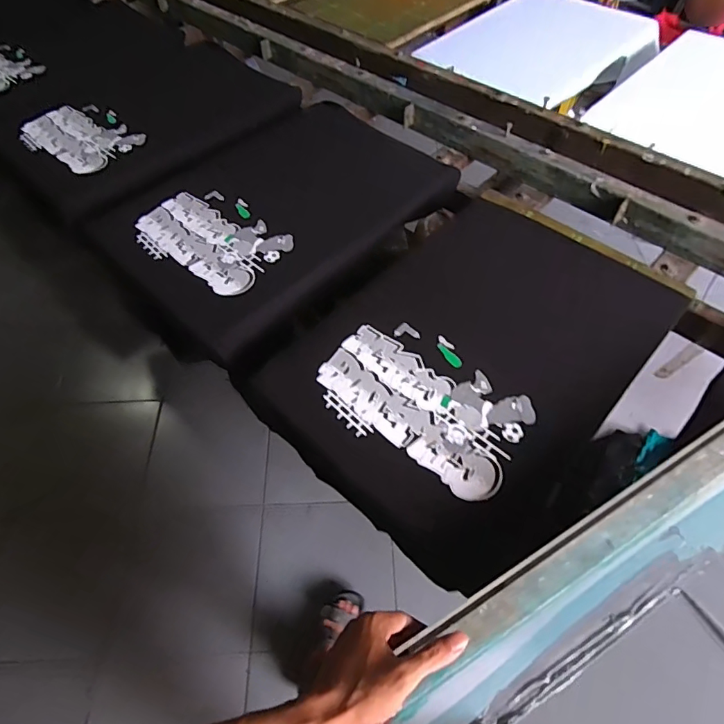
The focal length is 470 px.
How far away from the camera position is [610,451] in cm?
117.6

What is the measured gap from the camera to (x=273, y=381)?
67.8 cm

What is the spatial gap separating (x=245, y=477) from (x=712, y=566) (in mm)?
1519

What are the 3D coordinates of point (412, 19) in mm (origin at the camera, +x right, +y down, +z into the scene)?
(173, -1159, 1580)

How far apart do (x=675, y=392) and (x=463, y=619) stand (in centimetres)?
105.4

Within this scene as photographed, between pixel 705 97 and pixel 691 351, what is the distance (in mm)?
764

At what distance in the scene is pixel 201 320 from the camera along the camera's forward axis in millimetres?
772

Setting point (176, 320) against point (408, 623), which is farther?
point (176, 320)

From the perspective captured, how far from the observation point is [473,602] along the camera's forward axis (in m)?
0.448

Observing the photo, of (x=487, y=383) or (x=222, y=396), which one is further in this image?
(x=222, y=396)

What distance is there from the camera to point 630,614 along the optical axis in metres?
0.454

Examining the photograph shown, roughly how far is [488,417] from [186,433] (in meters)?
1.407

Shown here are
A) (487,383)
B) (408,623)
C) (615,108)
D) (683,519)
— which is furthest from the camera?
(615,108)

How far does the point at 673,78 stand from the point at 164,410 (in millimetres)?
1887

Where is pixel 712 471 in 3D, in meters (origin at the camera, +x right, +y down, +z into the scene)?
(0.377, 0.118, 0.502)

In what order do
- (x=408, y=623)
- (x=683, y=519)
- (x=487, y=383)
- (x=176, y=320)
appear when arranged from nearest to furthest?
1. (x=408, y=623)
2. (x=683, y=519)
3. (x=487, y=383)
4. (x=176, y=320)

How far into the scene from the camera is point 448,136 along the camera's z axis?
3.497 feet

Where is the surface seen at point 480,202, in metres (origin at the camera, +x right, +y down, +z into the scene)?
(0.226, -0.305, 0.891)

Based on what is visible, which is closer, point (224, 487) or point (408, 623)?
point (408, 623)

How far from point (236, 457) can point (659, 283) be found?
1.444 meters

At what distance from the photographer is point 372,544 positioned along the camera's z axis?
146.6 cm

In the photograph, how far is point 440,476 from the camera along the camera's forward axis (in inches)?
23.01

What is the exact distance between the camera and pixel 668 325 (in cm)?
72.4
